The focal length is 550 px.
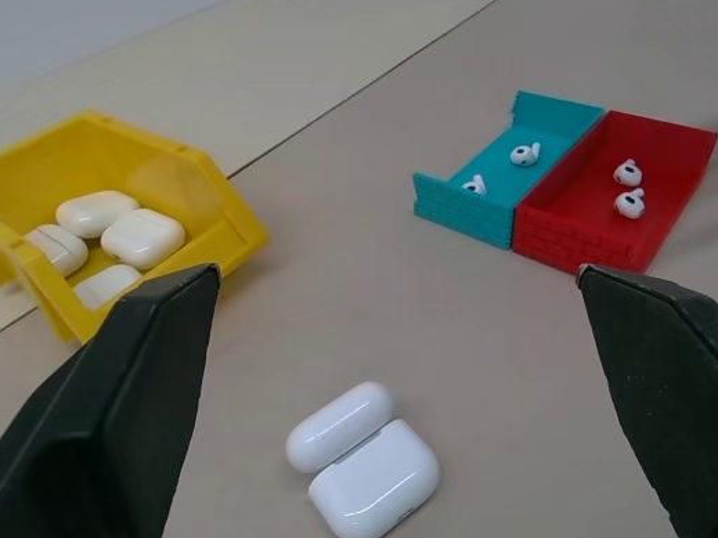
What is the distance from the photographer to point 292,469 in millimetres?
237

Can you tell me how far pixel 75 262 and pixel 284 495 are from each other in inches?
8.25

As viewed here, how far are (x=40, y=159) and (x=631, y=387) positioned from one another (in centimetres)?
38.4

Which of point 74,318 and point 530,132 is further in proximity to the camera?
point 530,132

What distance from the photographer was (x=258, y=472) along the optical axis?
23.7cm

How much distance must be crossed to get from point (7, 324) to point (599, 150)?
41.0 cm

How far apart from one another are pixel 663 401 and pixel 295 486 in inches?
7.23

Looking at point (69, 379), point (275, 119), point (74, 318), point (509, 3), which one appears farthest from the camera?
point (509, 3)

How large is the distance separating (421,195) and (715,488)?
29.4 cm

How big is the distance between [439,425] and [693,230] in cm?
20.8

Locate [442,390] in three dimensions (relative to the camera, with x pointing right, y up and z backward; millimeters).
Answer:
(40, -58, -262)

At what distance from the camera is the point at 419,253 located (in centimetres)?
33.7

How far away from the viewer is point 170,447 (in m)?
0.075

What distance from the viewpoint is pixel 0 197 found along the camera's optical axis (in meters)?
0.342

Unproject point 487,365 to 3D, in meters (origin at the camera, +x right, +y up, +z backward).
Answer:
(0.063, -0.048, -0.269)

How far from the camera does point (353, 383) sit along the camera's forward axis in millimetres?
269

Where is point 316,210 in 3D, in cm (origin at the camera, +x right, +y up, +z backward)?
(-3.0, 4.1, -38.0)

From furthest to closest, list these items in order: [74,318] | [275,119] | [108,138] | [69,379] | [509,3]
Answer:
[509,3], [275,119], [108,138], [74,318], [69,379]

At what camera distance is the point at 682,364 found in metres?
0.074

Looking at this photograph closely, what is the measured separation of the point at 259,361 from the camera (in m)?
0.284

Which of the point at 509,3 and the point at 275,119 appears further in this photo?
the point at 509,3

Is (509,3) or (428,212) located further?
(509,3)

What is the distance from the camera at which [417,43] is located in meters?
0.610
